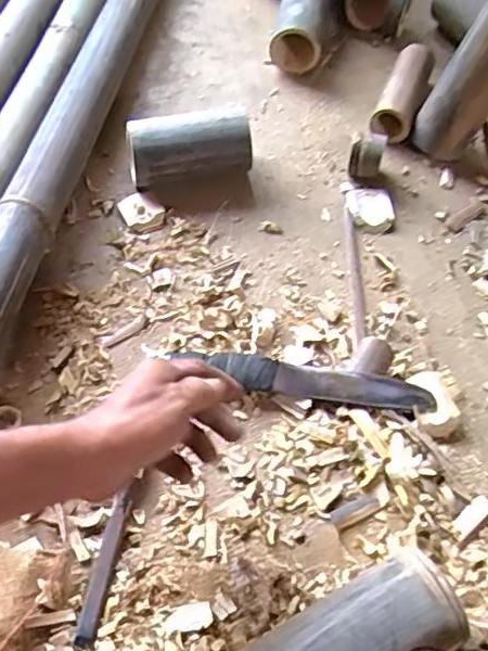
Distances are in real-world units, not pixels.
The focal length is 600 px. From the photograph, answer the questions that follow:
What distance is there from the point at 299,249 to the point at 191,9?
0.481 metres

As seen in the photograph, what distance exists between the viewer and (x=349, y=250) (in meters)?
0.700

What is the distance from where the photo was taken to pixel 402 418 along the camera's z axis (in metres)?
0.588

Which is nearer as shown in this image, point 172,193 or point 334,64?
point 172,193

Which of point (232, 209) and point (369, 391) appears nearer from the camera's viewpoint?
point (369, 391)

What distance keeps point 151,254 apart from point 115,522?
0.954 ft

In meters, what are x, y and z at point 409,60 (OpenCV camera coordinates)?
(0.217, -0.349, 0.797)

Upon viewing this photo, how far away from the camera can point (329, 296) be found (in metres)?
0.667

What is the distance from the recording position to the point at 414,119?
776 mm

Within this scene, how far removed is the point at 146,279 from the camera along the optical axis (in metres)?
0.660

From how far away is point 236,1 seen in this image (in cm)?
94.3

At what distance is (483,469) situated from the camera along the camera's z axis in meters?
0.584

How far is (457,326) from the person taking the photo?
65.9cm

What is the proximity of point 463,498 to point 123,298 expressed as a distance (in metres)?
0.385

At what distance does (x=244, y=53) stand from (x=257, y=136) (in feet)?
0.583

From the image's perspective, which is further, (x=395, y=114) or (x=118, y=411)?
(x=395, y=114)

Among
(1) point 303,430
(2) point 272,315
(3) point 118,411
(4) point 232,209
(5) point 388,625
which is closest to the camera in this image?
(3) point 118,411

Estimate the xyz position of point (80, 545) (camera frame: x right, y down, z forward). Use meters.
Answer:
(-0.139, 0.186, 0.514)

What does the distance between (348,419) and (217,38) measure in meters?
0.609

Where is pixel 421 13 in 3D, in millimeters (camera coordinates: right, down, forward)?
(266, -469, 909)

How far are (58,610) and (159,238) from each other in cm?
38.9

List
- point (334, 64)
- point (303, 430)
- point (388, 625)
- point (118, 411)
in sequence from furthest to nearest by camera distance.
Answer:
point (334, 64) > point (303, 430) > point (388, 625) > point (118, 411)

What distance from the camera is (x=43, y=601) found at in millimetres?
483
